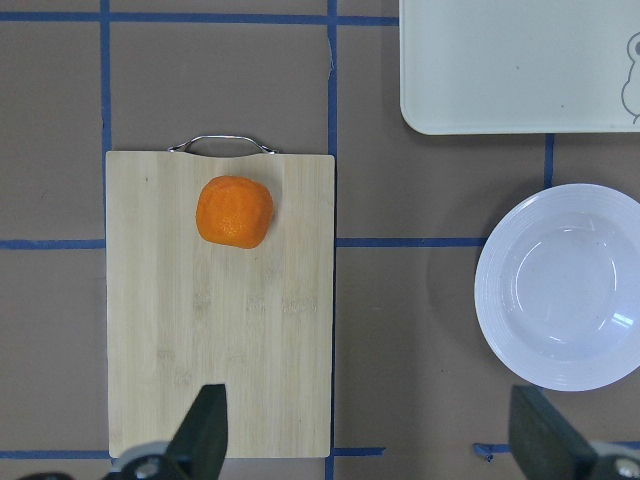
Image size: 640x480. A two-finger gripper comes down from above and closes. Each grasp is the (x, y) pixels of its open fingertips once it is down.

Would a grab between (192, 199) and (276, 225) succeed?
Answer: Yes

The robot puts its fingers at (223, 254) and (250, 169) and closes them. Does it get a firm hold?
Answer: Yes

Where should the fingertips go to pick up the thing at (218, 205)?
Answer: [[188, 202], [279, 220]]

